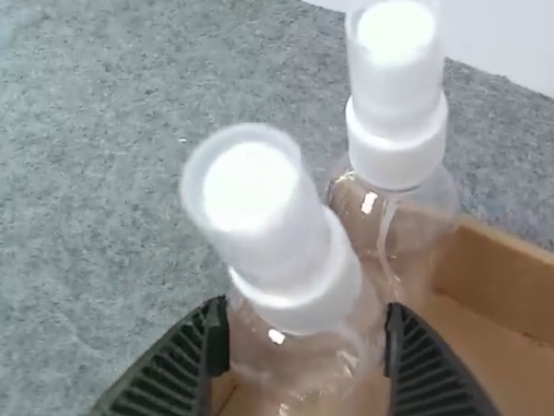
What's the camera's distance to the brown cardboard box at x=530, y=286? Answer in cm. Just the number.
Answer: 17.7
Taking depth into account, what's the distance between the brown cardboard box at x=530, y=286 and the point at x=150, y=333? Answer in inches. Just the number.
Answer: 6.1
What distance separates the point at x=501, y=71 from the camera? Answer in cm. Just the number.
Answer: 29.8
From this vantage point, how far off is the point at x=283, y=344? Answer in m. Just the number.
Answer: 0.105
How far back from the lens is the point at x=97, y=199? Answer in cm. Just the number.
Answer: 26.0
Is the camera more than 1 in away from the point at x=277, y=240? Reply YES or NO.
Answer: YES.
